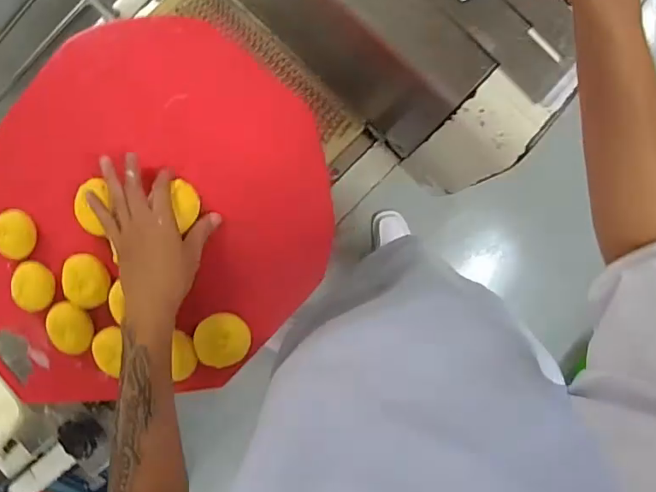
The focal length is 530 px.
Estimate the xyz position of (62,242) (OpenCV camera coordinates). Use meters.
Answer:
(-0.284, 0.007, 0.516)

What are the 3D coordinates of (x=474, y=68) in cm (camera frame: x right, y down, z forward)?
(13.6, -15.7, 44.9)

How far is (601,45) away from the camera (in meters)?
0.236

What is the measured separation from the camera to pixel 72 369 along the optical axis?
1.821ft

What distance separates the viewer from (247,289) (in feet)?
1.678

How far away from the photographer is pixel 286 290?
0.522 metres

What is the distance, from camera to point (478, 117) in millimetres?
456

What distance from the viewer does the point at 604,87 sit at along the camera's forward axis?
0.261 metres

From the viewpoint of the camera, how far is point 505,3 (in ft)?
1.450

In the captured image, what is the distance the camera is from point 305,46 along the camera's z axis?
0.636m

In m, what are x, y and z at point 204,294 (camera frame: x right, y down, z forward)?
(-0.119, 0.050, 0.506)

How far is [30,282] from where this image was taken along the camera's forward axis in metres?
0.526
